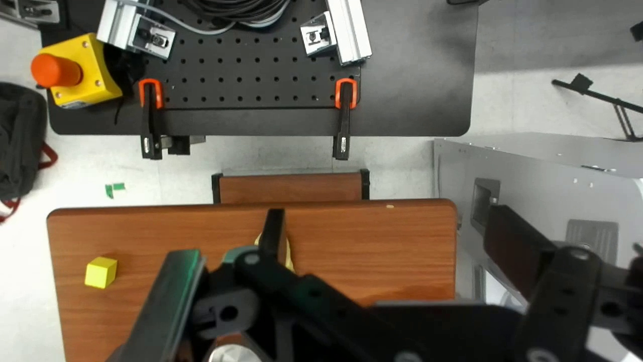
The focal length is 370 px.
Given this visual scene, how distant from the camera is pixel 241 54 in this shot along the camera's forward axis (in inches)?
19.77

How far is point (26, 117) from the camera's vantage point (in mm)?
1176

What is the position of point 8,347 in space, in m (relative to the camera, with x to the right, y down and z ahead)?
(-1.176, 0.616, 1.379)

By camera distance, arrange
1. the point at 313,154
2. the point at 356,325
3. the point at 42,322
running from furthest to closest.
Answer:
the point at 42,322
the point at 313,154
the point at 356,325

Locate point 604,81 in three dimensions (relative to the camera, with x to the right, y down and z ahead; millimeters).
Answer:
(888, -320, 1169)

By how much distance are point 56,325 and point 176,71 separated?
1.346 meters

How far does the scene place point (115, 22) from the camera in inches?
18.39

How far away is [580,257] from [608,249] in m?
0.458

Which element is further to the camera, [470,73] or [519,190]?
[519,190]

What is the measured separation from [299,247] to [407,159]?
78.1 cm

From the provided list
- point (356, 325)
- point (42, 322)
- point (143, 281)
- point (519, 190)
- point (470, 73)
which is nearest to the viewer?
point (356, 325)

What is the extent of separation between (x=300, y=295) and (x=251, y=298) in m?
0.025

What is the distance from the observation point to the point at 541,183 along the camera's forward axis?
611 mm

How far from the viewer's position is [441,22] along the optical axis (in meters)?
0.497

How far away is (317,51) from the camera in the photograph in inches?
18.82

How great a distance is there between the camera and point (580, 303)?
87 mm

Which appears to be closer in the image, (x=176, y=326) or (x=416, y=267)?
(x=176, y=326)

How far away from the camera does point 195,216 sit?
0.544m

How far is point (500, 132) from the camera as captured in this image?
3.970ft

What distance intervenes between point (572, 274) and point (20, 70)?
5.200 feet

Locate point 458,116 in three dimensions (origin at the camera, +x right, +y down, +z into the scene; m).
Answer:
(0.190, -0.093, 0.519)

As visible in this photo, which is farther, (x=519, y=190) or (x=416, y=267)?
(x=519, y=190)

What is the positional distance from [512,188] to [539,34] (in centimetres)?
72.6
